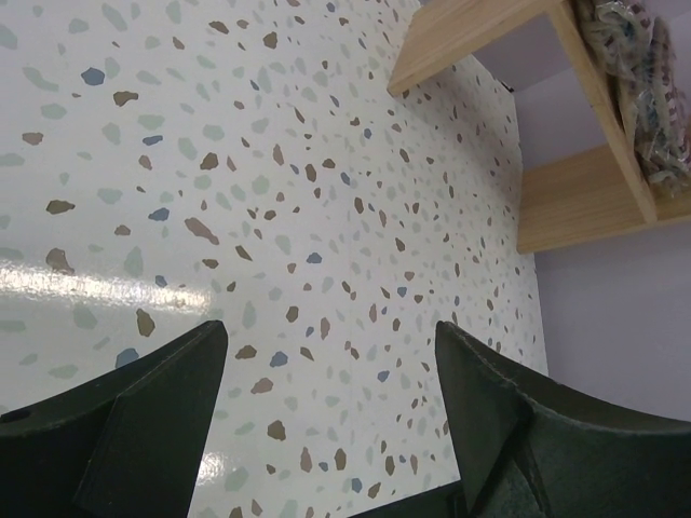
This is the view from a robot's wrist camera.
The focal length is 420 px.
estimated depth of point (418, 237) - 53.9 centimeters.
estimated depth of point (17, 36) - 26.2 centimeters.
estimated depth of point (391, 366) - 45.5 centimeters.
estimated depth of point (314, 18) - 47.4 centimeters.
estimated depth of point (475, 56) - 80.1 centimeters.
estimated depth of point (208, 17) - 36.9 centimeters.
